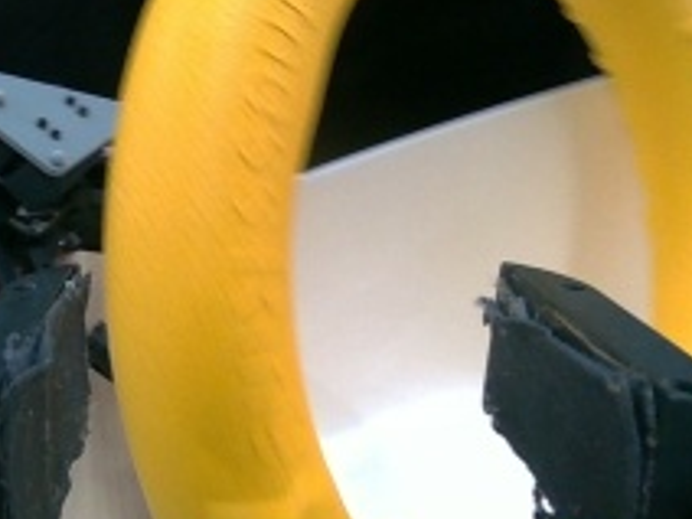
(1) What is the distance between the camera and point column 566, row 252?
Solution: About 348 millimeters
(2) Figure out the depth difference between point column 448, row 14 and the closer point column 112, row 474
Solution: About 933 millimeters
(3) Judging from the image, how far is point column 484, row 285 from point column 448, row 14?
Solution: About 1050 millimeters
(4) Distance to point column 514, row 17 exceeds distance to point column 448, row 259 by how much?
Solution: About 1019 millimeters
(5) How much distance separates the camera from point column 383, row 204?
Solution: About 303 millimeters
